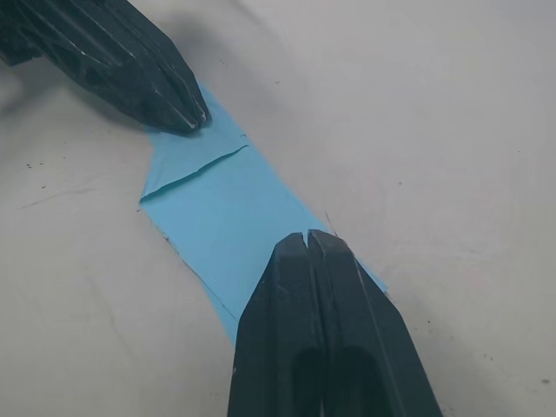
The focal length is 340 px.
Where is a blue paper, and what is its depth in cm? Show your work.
Pixel: (215, 195)
Edge pixels: (176, 250), (271, 169)
Size in the image = √((271 − 176)² + (250 − 169)²) = 125 px
Actual size ≈ 4.0 cm
Distance from the camera = focal length × actual size / size in the image = 340 × 4.0 / 125 = 10.9 cm
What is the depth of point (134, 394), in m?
0.080
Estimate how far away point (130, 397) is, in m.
0.079
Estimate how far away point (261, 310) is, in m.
0.068
